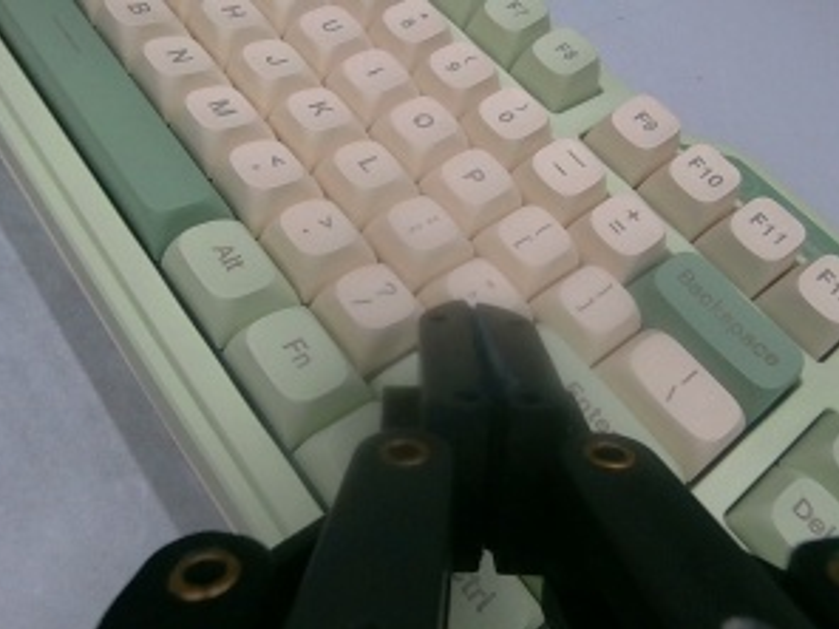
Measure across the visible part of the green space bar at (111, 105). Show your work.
True size ≈ 1.7 cm
Opposite edges: (70, 133), (138, 87)
Size in the image = √((138 − 70)² + (133 − 87)²) = 82 px
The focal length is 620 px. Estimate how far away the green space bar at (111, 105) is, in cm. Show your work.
Depth = focal length × true size ÷ size in the image = 620 × 1.7 ÷ 82 = 12.9 cm
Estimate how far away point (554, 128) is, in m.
0.15
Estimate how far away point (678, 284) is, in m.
0.13
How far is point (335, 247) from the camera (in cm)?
11.8
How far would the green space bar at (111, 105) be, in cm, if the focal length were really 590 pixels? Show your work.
Depth = focal length × true size ÷ size in the image = 590 × 1.7 ÷ 82 = 12.2 cm
